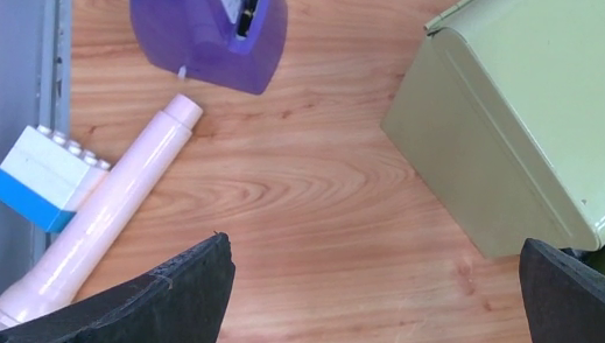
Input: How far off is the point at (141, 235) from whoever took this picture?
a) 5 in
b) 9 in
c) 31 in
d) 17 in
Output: d
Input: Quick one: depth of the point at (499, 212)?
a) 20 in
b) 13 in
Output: b
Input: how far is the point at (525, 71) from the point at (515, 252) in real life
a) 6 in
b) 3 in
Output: a
